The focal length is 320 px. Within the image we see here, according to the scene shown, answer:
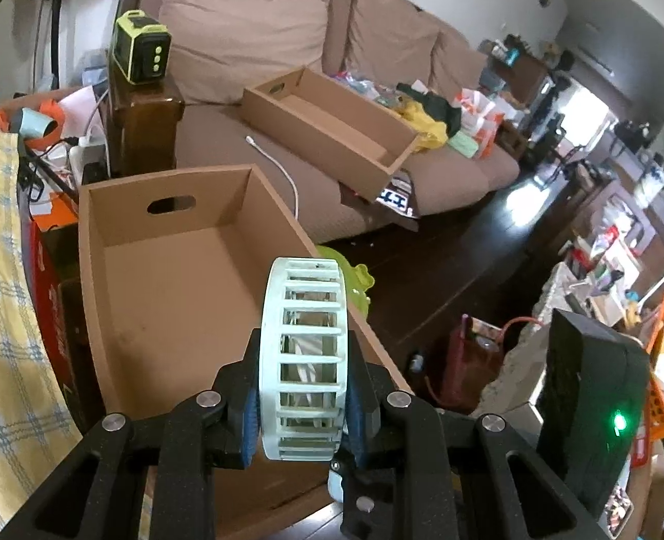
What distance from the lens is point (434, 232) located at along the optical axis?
1.456m

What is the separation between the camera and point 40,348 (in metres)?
0.134

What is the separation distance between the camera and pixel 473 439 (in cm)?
7.2

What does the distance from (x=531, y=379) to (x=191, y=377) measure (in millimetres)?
469

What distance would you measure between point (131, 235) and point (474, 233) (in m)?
1.669

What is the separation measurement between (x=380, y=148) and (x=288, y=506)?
768 mm

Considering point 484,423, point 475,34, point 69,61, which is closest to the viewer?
point 484,423

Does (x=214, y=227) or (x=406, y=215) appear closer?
(x=214, y=227)

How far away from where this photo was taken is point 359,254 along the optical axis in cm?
115.7

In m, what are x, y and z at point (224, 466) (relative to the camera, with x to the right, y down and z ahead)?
(-0.026, 0.051, 0.067)

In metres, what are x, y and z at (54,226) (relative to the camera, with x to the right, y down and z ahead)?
(-0.409, -0.061, 0.332)

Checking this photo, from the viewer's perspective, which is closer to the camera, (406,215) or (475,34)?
(406,215)

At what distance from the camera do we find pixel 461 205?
1.066m

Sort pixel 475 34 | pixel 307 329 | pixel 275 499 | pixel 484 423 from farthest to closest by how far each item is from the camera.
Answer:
pixel 475 34, pixel 275 499, pixel 307 329, pixel 484 423

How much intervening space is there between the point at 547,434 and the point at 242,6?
0.917m

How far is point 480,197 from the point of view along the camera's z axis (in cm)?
116.1

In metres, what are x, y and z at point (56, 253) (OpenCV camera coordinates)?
(-0.419, -0.022, 0.346)

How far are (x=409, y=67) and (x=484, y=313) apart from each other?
3.560 feet

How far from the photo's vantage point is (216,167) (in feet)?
1.241

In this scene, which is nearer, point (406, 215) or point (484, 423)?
point (484, 423)

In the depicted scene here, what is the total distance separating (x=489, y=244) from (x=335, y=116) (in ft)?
4.180

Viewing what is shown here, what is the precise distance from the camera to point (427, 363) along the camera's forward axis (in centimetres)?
96.8

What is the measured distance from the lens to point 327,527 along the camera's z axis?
0.560 metres
